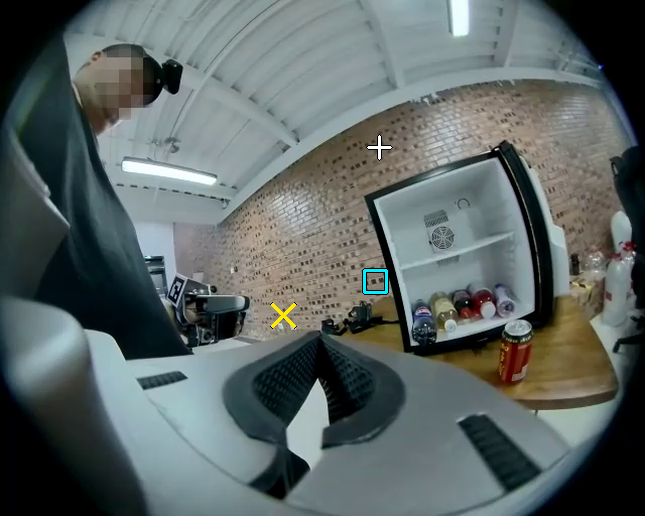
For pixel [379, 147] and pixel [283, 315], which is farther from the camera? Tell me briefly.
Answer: That would be pixel [283, 315].
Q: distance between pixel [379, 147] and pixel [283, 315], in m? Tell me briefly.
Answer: Roughly 2.59 m in a straight line.
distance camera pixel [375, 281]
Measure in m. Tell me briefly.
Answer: It's 1.53 m away.
